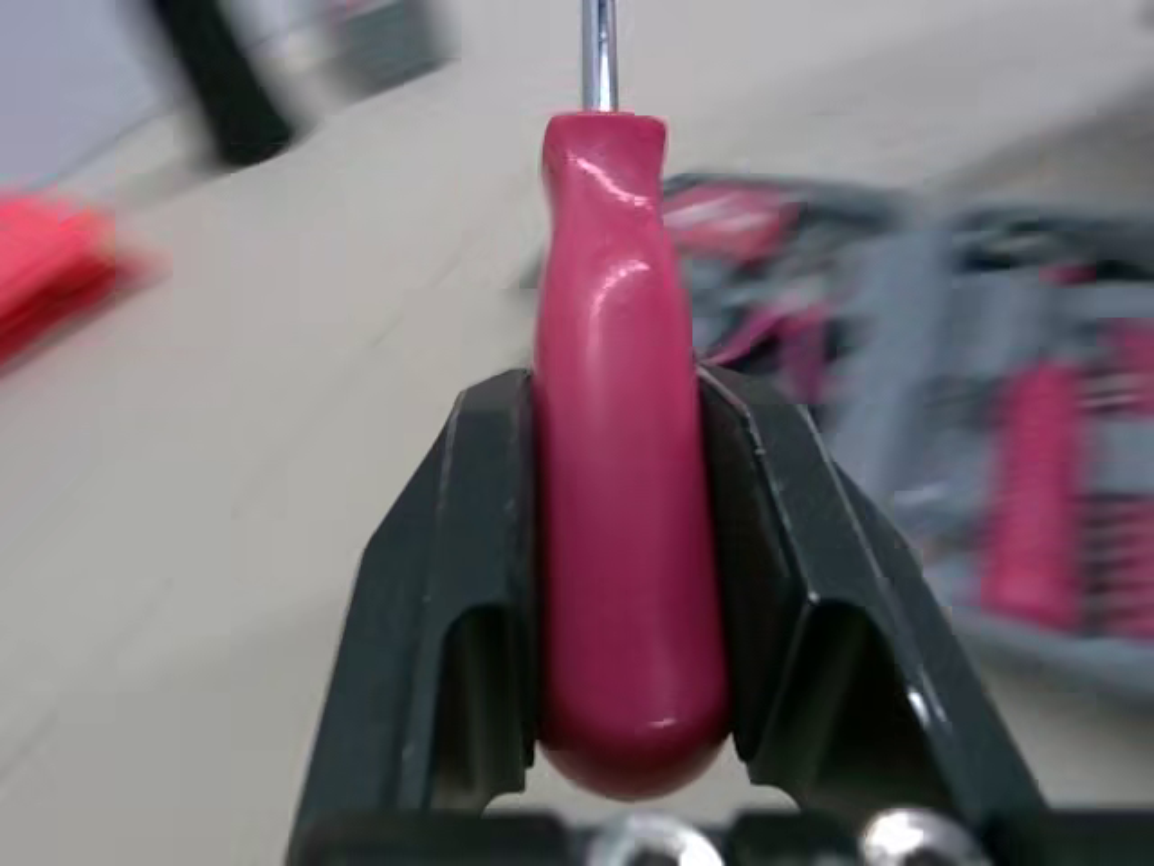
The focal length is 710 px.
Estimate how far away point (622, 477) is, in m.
0.072
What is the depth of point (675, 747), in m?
0.063
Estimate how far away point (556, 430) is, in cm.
7.7
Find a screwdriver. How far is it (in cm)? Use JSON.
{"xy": [635, 690], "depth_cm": 6.4}
